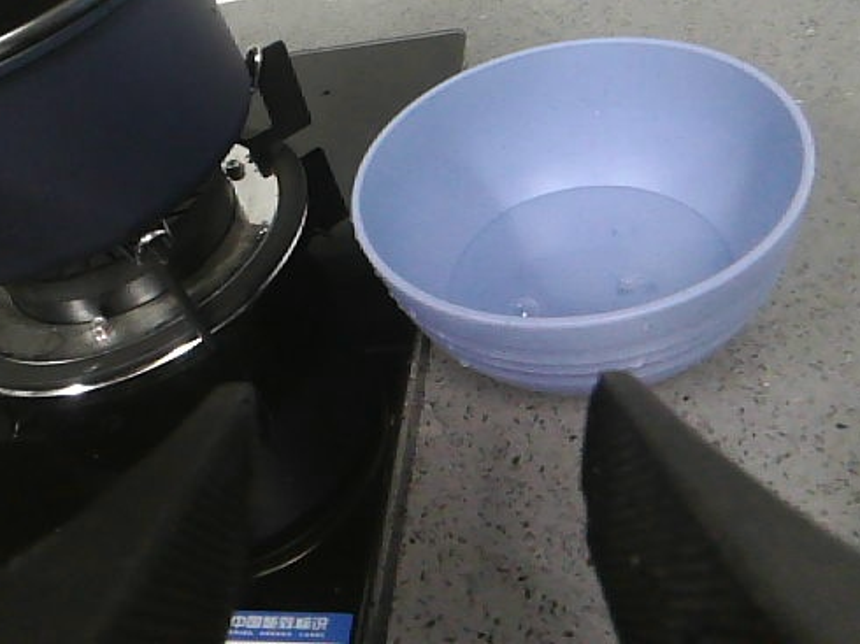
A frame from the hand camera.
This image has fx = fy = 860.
> How much distance separates the camera from the bowl (inches)?
13.8 in
> Is the bowl's width under 3 in?
No
> Find the distance between the bowl at (580, 213) and the pot at (57, 78). Give it in inches.
7.9 in
